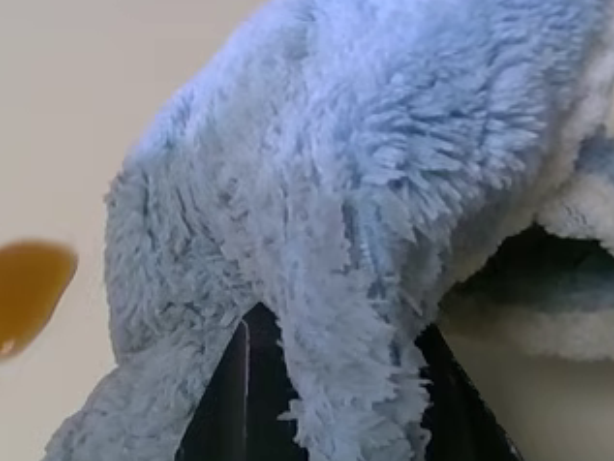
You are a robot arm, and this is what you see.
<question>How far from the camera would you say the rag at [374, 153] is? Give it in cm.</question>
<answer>9.7 centimeters</answer>
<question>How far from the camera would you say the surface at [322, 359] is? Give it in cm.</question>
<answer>8.8 centimeters</answer>
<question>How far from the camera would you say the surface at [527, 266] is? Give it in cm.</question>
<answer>13.3 centimeters</answer>
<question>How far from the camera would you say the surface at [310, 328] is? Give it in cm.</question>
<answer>9.0 centimeters</answer>
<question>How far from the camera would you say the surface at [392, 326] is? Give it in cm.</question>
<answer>8.8 centimeters</answer>
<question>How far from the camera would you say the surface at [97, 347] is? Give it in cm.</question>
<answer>18.6 centimeters</answer>
